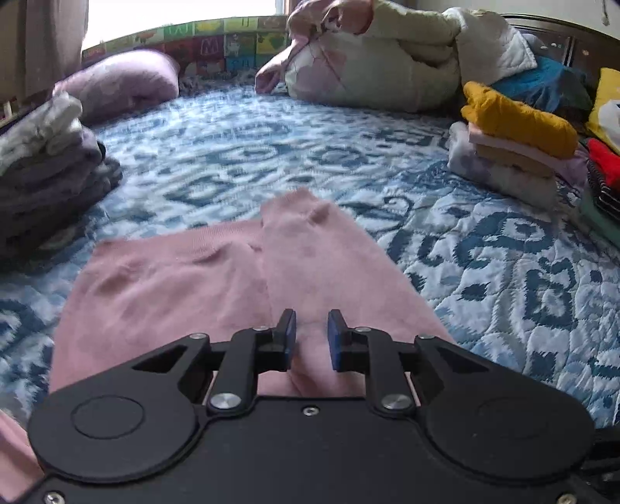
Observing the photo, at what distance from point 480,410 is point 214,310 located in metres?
0.174

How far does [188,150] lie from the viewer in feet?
1.526

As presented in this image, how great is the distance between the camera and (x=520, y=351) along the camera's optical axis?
0.166 metres

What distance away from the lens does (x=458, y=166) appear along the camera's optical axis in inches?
16.01

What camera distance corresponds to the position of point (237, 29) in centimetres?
119.0

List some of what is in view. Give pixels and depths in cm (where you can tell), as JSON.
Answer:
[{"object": "pink garment", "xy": [217, 279], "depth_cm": 20.9}, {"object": "teal cloth", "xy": [543, 83]}, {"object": "purple pillow", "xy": [120, 83], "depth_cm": 77.3}]

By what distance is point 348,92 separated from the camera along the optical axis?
2.512 feet

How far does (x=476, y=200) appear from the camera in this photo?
354 millimetres

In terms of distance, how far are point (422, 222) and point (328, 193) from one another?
0.116 meters

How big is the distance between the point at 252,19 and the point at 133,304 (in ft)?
5.321

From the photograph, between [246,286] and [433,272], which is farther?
[433,272]

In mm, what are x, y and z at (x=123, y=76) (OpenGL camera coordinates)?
(-709, 653, -773)

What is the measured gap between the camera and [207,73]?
1321 mm

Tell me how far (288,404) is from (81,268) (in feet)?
0.888

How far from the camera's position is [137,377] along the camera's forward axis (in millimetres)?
62

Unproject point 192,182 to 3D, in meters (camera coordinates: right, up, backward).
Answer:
(-0.159, 0.090, -0.357)

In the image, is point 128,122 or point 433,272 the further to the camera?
point 128,122
